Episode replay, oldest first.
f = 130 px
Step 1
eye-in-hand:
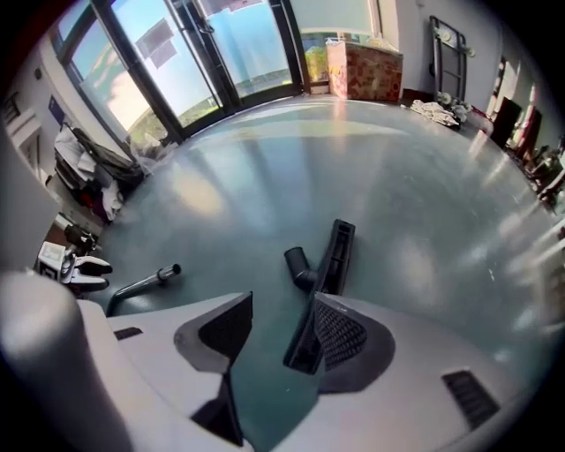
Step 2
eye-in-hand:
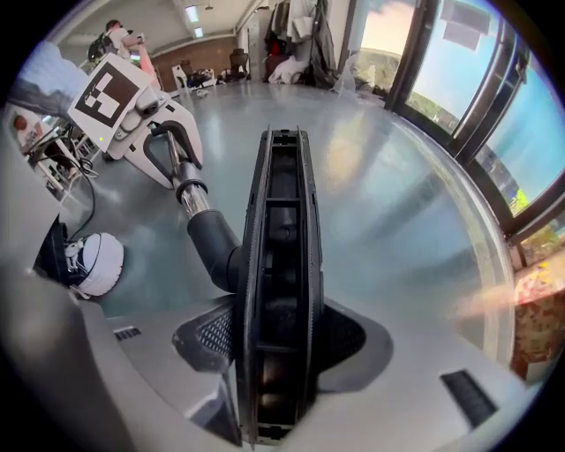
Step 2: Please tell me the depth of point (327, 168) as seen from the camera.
24.6 cm
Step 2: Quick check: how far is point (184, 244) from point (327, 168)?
28.5 cm
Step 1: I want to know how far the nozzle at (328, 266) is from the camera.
16.0 cm
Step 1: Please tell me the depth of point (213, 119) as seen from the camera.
118.2 cm
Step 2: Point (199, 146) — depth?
16.9 cm
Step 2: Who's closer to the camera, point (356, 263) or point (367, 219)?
point (356, 263)
